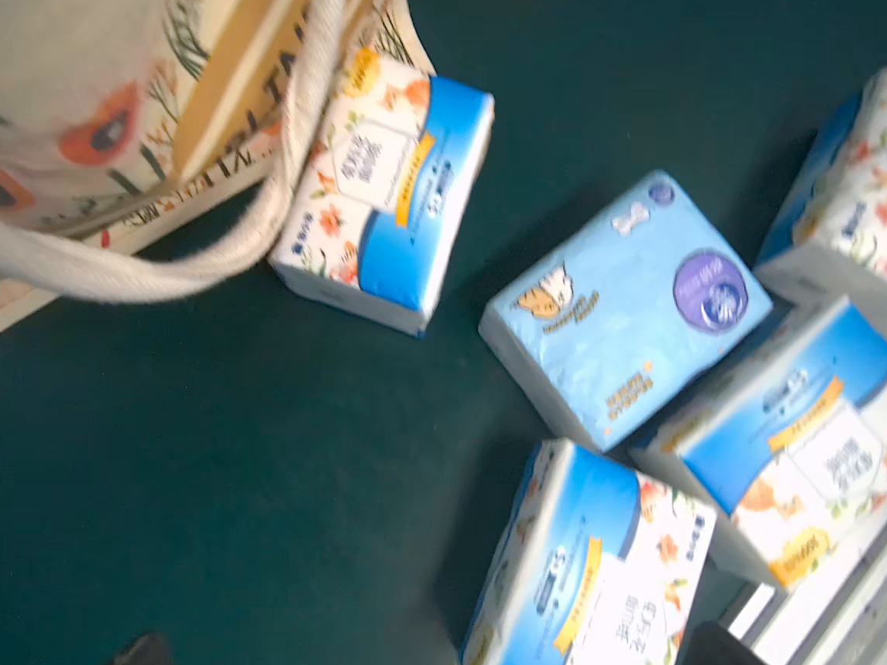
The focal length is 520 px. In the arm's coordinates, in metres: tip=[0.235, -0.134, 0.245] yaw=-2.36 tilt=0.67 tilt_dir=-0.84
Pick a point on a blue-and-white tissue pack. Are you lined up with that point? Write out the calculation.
Blue-and-white tissue pack: at (642, 300)
Spot straight below the gripper: (410, 494)
Offset right in the image ≈ 0.128 m
Offset up in the image ≈ 0.104 m
Image right, in the arm's axes = (cos(yaw), sin(yaw)) = (cos(-2.36), sin(-2.36)) = (-0.710, -0.704)
Image up, in the arm's axes = (-sin(yaw), cos(yaw)) = (0.704, -0.710)
Move = offset right × image right + offset up × image up = 0.128 × (-0.710, -0.704) + 0.104 × (0.704, -0.710) = (-0.018, -0.164) m
Goal = tip + move = (0.235, -0.134) + (-0.018, -0.164) = (0.217, -0.298) m
Length of the move = √((-0.018)² + (-0.164)²) = 0.165 m
Lined up (within 0.02 m)? 0.165 ≥ 0.02, so no
